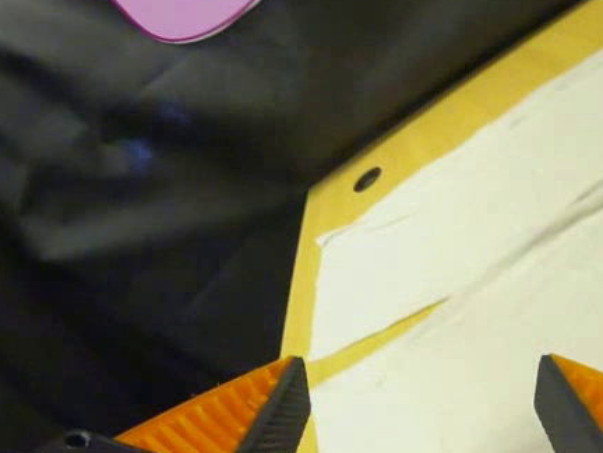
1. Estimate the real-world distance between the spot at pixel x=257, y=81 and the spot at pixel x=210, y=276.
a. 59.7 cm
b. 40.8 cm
b
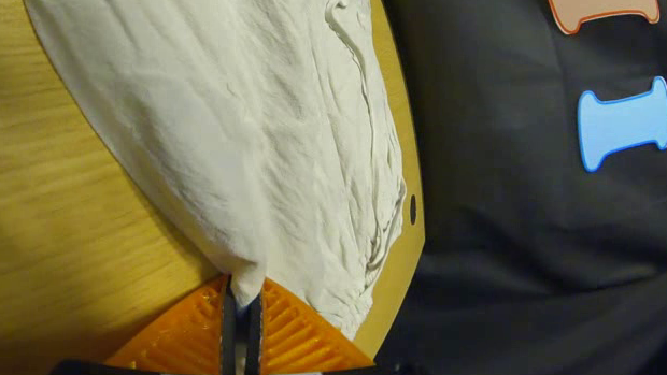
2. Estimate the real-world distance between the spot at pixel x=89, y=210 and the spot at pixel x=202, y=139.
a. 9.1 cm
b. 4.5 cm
b
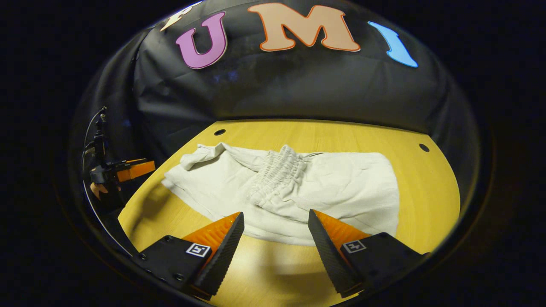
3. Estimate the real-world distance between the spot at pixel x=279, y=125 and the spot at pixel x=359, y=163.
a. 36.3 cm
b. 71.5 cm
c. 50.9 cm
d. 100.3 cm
a
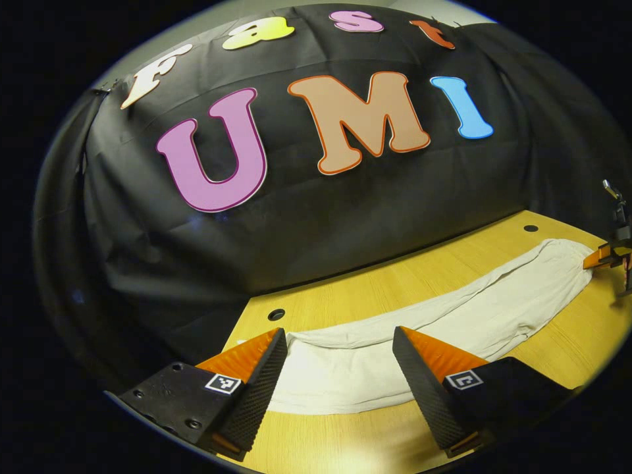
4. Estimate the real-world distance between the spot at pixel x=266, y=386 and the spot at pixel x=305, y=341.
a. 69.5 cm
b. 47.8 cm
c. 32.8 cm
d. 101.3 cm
c
